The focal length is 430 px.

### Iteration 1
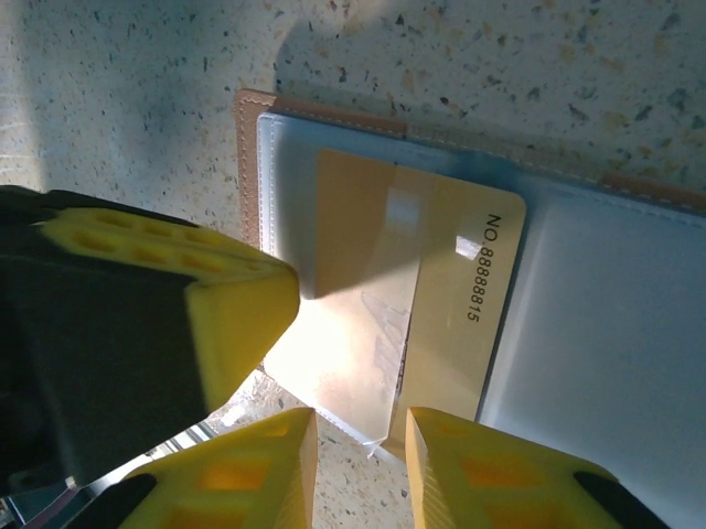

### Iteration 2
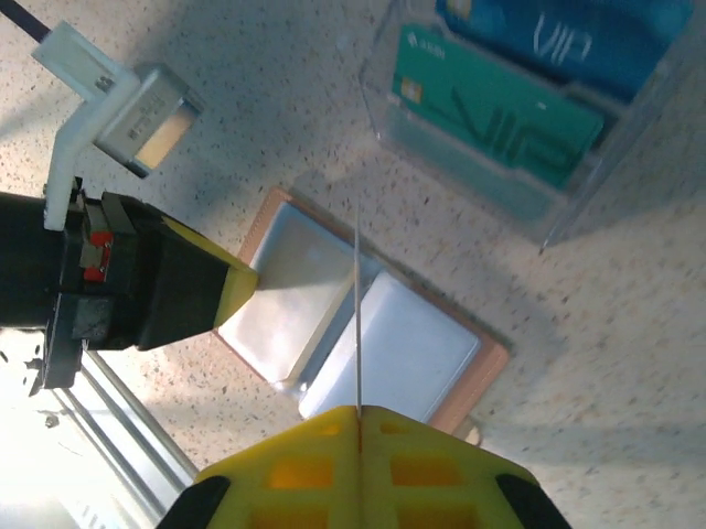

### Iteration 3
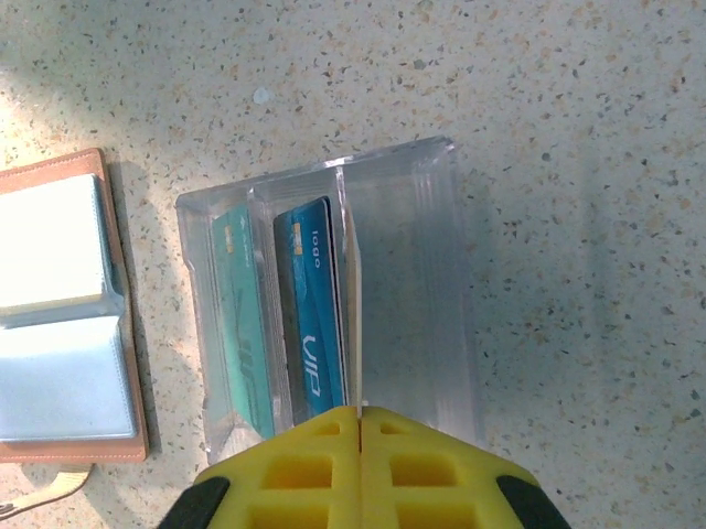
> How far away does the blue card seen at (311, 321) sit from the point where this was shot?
14.7 cm
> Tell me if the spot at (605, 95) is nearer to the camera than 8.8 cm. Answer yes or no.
no
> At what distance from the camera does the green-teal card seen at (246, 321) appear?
16.2 cm
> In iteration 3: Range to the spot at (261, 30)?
19.2 cm
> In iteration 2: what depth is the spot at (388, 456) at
6.9 cm
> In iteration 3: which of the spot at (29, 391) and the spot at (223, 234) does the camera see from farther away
the spot at (29, 391)
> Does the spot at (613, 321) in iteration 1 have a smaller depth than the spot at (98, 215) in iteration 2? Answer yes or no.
yes
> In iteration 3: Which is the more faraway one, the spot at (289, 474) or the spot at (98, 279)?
the spot at (98, 279)
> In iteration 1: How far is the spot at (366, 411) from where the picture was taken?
14.5 cm
